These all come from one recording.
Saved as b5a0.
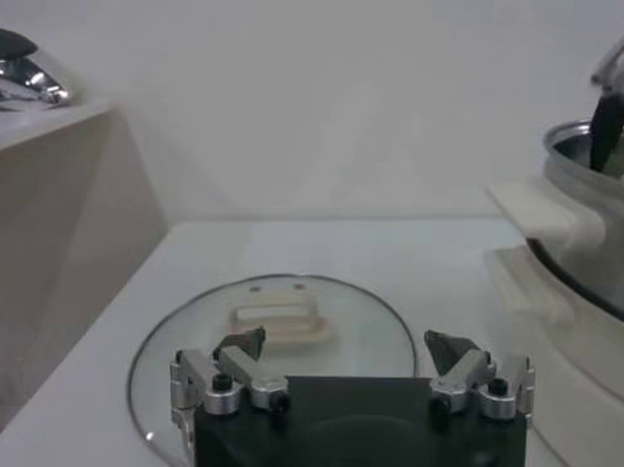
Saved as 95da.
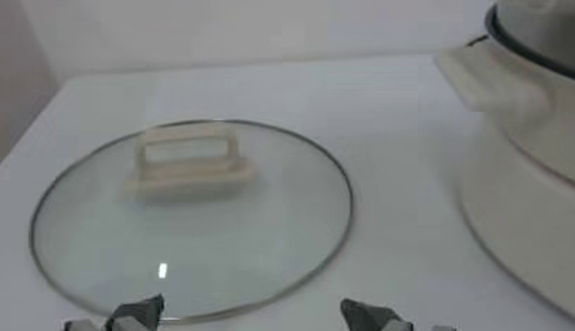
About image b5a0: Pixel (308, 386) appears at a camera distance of 159 millimeters.
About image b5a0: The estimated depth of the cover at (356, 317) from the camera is 466 millimeters.
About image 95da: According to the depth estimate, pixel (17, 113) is 691 millimeters from the camera.
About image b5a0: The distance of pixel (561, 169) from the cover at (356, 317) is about 271 millimeters.
